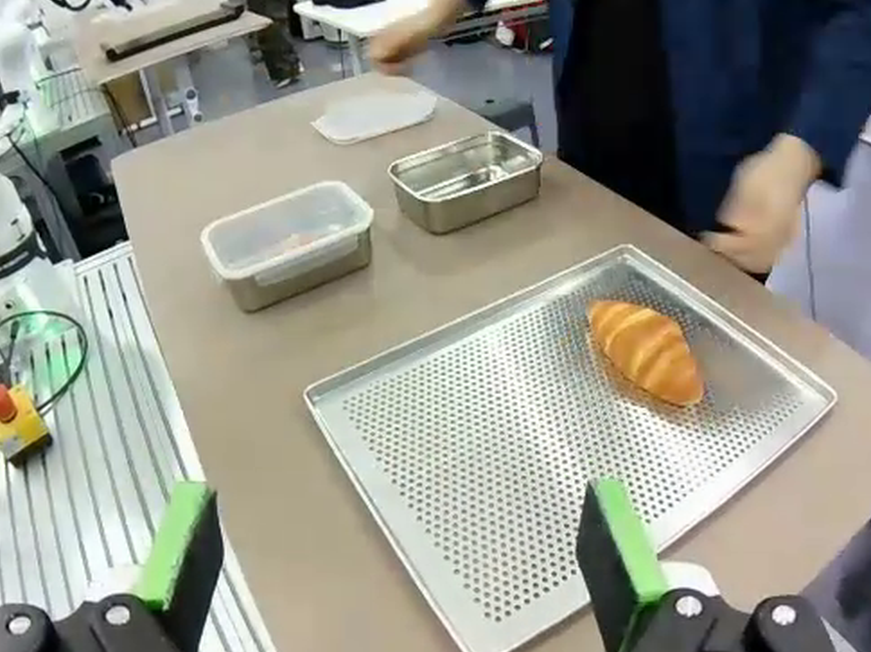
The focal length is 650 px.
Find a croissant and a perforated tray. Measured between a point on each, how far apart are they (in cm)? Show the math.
Croissant: pixel (647, 351), depth: about 54.4 cm
Perforated tray: pixel (507, 473), depth: about 51.5 cm
Difference across the image: about 16.2 cm
Depth difference = 54.4 - 51.5 = 2.9 cm
Total distance = sqrt(difference across the image^2 + depth difference^2) = sqrt(16.2^2 + 2.9^2) = 16.5 cm
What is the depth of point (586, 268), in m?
0.70
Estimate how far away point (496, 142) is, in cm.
88.0
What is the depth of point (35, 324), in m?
0.94
